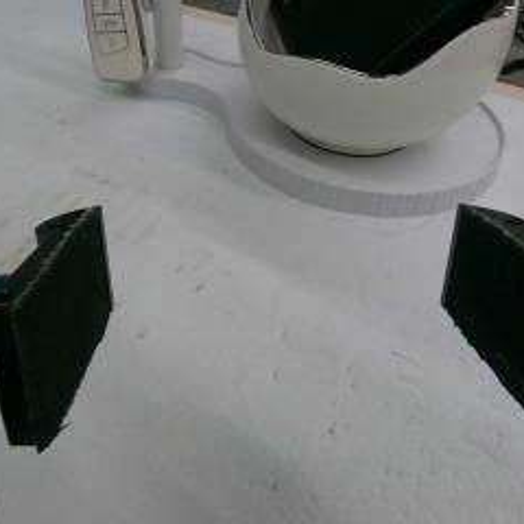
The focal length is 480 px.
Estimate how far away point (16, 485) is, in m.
0.142
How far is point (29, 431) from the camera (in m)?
0.077
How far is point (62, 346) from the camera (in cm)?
8.7
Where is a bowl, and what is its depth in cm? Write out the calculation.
Location: (356, 114)
Edges: (247, 77), (496, 77)
Apparent size = 496 - 247 = 249 px
Physical size ~ 11.8 cm
Depth = focal length * physical size / apparent size = 480 * 11.8 / 249 = 22.7 cm
